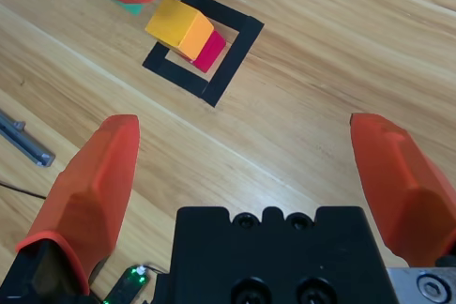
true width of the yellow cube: 2 inches.
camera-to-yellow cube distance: 13 inches.
